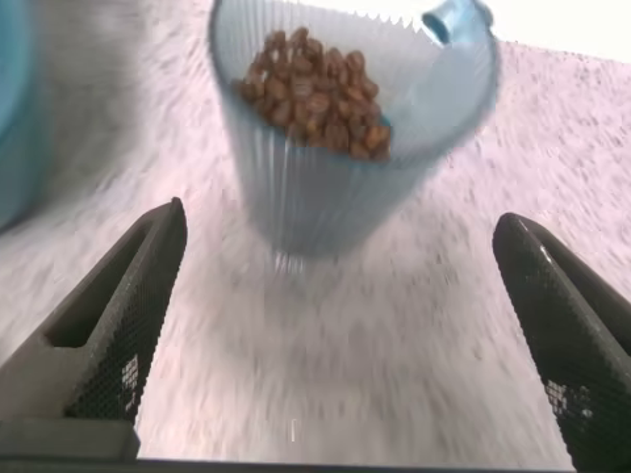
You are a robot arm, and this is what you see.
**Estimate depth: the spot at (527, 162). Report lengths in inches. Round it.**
10 in

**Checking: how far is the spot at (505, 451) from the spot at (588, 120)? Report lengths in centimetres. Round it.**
20 cm

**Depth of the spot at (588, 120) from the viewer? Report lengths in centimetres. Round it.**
27 cm

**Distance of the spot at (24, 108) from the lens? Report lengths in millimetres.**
137 mm

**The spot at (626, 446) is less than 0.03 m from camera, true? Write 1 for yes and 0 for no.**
0

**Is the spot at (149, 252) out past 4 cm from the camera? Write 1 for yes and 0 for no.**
1

